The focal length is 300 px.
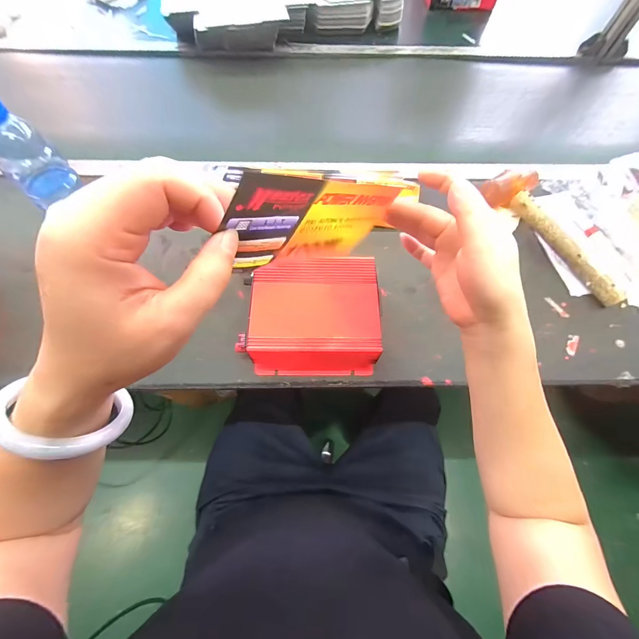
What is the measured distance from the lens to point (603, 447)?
3.566 feet

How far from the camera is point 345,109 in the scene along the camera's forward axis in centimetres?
100.4

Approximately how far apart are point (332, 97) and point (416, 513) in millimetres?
1134

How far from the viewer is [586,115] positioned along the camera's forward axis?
2.652 ft

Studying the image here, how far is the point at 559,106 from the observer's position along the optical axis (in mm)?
821

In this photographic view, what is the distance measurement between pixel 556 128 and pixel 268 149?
34.37 inches

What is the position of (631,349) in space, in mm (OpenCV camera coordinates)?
(461, 45, 445)

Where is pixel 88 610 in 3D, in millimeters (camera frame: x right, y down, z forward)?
(-597, 751, 775)

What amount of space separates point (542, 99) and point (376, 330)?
37.18 inches

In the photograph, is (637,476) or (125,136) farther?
(637,476)

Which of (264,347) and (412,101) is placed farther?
(412,101)

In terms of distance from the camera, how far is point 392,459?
53.4cm

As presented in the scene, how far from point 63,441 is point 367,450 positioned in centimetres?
47.3

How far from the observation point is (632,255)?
0.508 meters

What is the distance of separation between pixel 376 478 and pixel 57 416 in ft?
1.579

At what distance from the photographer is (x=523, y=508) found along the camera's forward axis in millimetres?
266

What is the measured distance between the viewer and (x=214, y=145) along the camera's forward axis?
38.51 inches

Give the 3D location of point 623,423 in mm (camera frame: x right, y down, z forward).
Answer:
(1043, 356, 1032)

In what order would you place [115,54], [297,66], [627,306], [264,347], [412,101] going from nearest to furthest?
[264,347], [627,306], [115,54], [297,66], [412,101]

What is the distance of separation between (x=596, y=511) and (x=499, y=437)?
133.3 centimetres

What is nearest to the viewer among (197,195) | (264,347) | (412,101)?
(197,195)

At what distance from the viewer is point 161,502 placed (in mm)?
960

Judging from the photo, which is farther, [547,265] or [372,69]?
[372,69]
